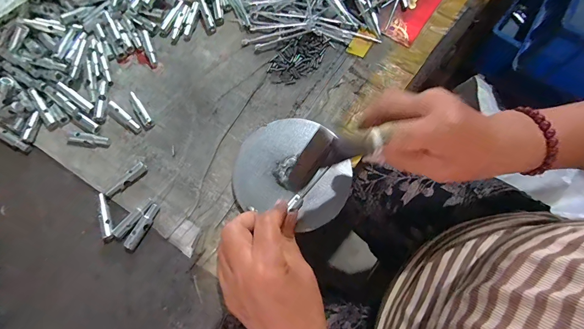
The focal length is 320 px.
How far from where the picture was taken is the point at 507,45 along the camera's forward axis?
2.396ft

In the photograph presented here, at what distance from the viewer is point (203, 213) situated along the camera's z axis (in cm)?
34.7

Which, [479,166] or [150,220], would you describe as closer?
[479,166]

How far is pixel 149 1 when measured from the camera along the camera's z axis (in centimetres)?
42.8

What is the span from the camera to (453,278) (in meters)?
0.36

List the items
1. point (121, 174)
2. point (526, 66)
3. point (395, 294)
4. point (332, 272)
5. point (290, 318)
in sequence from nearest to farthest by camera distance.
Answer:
point (290, 318) → point (121, 174) → point (395, 294) → point (526, 66) → point (332, 272)

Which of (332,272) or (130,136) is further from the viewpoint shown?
(332,272)

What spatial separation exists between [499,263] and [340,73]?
25.8 cm

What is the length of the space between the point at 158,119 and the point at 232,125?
0.09 meters

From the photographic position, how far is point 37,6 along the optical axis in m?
0.41

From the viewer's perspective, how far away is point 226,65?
40.6cm

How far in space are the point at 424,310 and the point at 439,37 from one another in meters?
0.33

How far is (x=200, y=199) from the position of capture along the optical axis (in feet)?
1.16

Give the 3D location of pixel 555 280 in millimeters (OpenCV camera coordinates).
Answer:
(196, 86, 241)

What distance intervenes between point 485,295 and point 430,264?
0.12m

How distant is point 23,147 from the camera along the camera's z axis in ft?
1.25

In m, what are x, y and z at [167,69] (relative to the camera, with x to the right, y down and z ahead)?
(-0.158, -0.120, 0.411)

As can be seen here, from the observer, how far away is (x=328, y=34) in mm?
407

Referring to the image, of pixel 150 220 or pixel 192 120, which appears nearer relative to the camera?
pixel 150 220

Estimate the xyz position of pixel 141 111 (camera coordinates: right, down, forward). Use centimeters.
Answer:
(-18.0, -6.3, 38.8)

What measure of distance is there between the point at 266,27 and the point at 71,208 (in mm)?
316

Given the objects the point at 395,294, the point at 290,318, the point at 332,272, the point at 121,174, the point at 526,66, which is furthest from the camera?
the point at 332,272

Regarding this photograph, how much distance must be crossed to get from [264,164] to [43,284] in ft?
0.84
